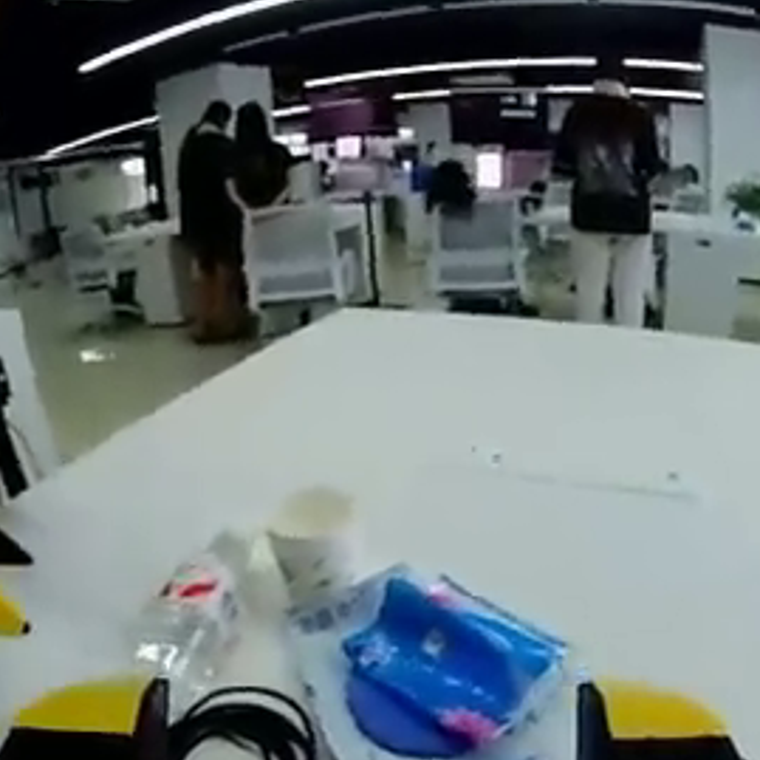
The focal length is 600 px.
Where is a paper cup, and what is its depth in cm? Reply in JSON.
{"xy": [315, 535], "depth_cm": 41.7}
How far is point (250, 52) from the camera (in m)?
5.304
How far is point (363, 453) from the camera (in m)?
0.698
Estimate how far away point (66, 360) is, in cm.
398.1
